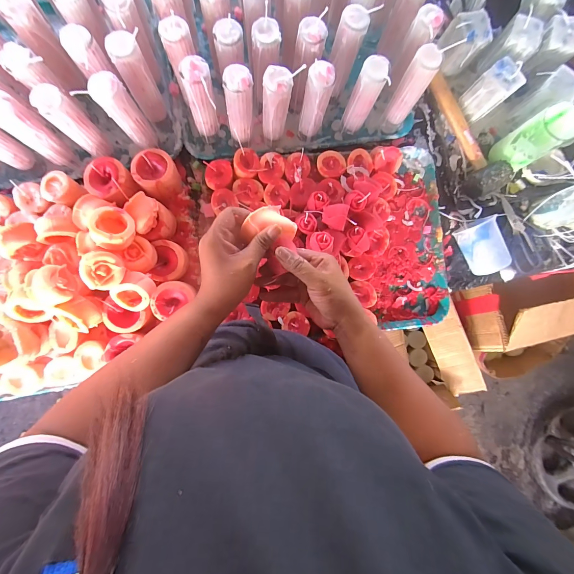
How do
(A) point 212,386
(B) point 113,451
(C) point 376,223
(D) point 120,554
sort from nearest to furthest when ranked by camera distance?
(D) point 120,554 < (B) point 113,451 < (A) point 212,386 < (C) point 376,223

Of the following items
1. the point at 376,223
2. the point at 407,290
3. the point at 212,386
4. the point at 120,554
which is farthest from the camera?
the point at 407,290

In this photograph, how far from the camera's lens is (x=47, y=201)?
1.589ft

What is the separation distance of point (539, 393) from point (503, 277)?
1.084 metres

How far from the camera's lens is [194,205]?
552 mm

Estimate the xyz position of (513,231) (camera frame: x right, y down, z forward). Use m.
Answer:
(0.453, -0.112, 0.596)

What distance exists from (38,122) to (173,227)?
0.744 ft

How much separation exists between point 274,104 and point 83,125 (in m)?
0.283

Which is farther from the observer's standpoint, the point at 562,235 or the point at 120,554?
the point at 562,235

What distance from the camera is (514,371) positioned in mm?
1277

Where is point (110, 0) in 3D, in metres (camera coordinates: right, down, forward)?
(-0.239, -0.389, 0.404)

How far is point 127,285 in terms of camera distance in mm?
427

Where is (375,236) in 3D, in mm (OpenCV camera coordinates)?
(160, -91, 538)

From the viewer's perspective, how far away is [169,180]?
0.497 meters

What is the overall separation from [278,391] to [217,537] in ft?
0.301

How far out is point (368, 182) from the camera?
0.506m

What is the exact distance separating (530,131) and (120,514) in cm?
72.2

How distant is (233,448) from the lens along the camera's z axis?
17.8 centimetres

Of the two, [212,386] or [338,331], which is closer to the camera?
[212,386]

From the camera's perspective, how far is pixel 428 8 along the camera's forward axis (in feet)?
1.446

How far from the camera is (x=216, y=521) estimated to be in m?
0.149

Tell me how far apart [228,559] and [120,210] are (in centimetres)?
42.5

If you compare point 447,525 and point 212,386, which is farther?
point 212,386
